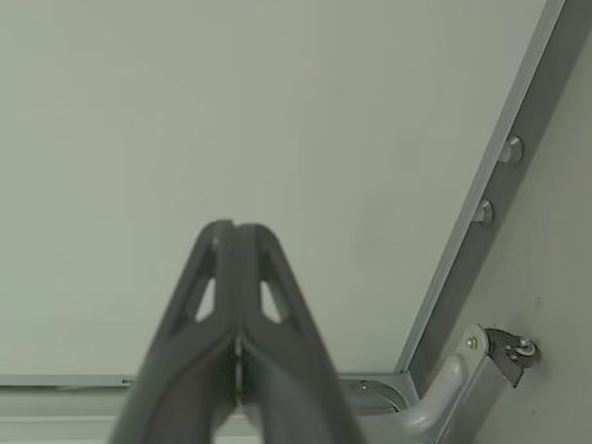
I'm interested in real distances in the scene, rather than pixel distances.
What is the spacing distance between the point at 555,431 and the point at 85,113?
62.1cm

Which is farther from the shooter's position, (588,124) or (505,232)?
(505,232)

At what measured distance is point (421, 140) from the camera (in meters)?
0.731

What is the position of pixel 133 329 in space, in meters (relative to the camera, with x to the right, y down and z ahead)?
(-0.216, 0.143, 0.829)

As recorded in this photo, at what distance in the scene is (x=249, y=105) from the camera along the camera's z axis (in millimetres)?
671

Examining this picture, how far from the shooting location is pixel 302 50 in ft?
2.109

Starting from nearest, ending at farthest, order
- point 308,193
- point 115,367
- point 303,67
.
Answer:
1. point 303,67
2. point 308,193
3. point 115,367

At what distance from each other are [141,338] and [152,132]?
0.311 m

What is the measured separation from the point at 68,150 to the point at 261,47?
233 mm

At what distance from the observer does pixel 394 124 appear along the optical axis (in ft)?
2.345

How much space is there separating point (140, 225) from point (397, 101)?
0.325 m

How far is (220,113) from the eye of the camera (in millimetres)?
668

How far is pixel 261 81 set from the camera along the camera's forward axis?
65.5 cm

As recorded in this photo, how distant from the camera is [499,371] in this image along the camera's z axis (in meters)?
0.841

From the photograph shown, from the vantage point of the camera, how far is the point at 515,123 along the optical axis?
0.785 meters

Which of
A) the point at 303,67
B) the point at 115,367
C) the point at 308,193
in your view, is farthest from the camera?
the point at 115,367

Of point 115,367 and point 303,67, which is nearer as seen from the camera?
point 303,67

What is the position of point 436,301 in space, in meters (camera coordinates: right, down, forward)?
(0.194, 0.109, 0.918)

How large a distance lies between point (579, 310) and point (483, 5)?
336 mm

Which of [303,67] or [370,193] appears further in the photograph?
[370,193]

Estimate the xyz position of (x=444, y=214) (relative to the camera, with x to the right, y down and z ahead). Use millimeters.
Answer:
(181, -11, 805)

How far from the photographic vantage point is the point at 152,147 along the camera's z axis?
67.7 cm

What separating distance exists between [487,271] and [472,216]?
0.107 m
